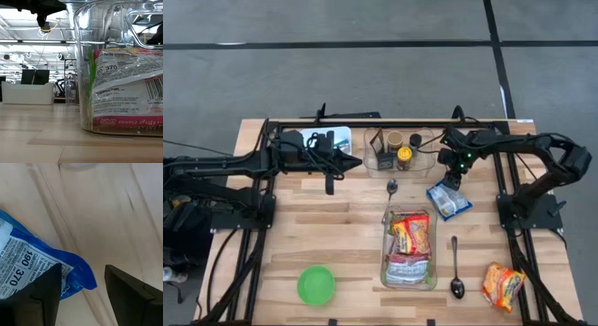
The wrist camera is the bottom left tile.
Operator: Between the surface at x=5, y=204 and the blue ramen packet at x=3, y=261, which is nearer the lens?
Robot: The blue ramen packet at x=3, y=261.
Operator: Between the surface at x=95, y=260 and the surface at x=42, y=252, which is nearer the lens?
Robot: The surface at x=42, y=252.
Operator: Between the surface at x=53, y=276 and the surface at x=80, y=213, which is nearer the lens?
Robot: The surface at x=53, y=276.
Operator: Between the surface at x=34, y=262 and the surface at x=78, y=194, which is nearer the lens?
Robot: The surface at x=34, y=262.
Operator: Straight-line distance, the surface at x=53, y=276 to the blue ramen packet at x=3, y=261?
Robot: 3.9 cm.
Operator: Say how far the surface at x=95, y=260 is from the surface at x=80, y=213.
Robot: 4.1 cm.
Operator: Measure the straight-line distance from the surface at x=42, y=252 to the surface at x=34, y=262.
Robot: 0.9 cm.
